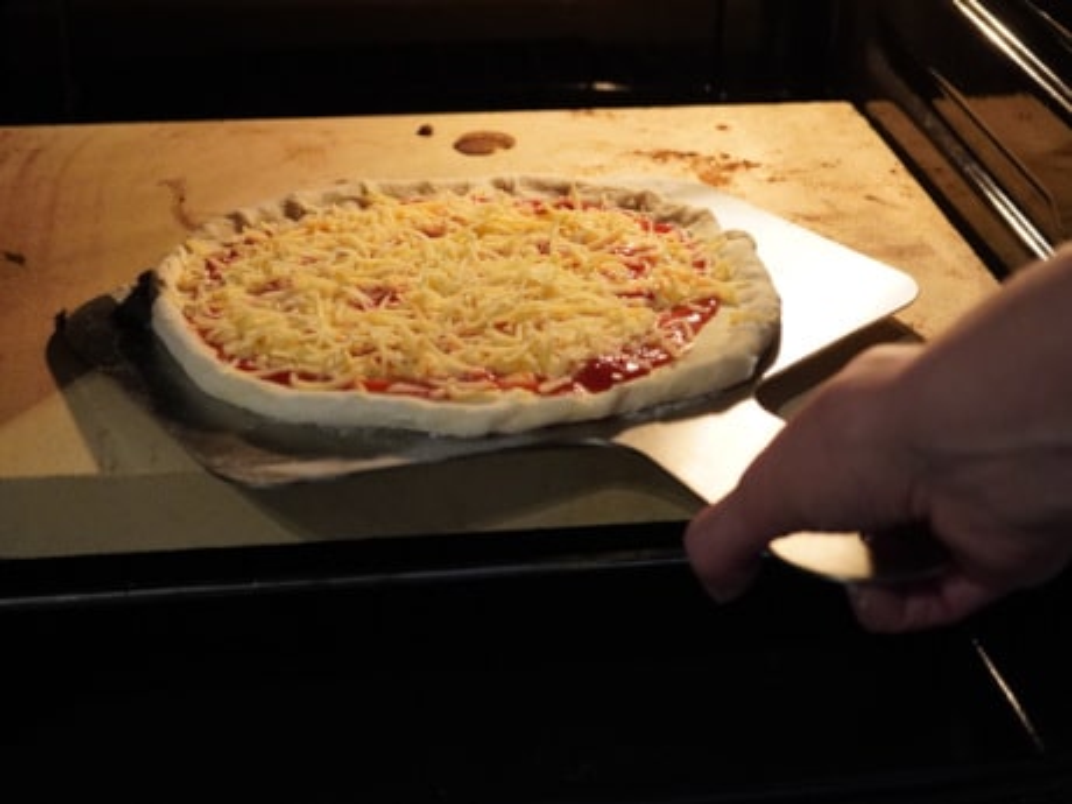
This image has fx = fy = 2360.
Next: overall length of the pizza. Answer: 27.8 centimeters
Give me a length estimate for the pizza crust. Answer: 25.8 centimeters
